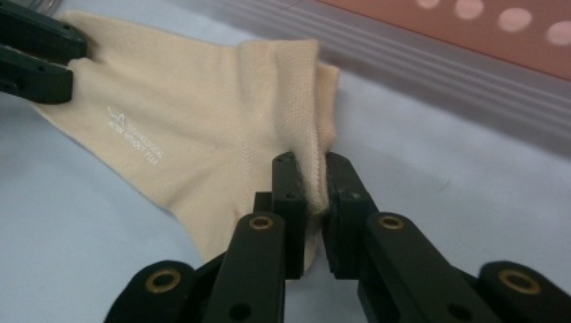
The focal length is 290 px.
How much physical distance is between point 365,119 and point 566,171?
0.236ft

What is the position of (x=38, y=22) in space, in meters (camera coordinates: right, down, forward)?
(-0.129, -0.073, 0.153)

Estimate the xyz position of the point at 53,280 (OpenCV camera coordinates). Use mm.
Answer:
(-107, 56, 135)

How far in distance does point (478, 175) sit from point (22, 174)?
22.4cm

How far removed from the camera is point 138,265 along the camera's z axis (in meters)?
0.128

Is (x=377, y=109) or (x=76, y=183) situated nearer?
(x=377, y=109)

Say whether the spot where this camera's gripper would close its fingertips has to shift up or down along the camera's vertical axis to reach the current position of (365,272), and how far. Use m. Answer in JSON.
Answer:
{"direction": "down", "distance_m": 0.022}

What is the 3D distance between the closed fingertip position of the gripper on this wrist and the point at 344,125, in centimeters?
3.0

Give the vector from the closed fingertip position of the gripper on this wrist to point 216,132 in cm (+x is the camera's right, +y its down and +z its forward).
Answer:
(-3.7, -1.8, 0.7)

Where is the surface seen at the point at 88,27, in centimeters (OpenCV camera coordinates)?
(-11.6, -7.9, 17.1)

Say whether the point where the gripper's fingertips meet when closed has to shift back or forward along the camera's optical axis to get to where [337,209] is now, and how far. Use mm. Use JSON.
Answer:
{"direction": "back", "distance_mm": 36}

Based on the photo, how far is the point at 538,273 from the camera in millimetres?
56

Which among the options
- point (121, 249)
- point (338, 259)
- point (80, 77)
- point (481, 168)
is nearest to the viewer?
point (338, 259)

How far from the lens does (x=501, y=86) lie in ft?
0.384

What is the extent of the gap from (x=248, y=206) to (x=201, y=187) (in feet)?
0.074

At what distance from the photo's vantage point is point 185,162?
0.118m

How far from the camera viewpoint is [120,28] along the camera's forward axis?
169mm

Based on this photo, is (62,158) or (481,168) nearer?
(481,168)

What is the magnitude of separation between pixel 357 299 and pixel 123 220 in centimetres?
10.9

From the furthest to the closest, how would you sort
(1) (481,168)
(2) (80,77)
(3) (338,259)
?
(2) (80,77), (1) (481,168), (3) (338,259)

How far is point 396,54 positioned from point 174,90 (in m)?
0.106

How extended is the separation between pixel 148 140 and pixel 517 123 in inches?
5.97

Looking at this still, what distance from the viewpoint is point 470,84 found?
0.394 feet

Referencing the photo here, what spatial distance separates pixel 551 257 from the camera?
96mm

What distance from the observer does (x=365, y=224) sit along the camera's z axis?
2.80 inches

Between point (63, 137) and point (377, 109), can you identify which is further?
point (63, 137)

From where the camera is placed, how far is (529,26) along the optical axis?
9.9 centimetres
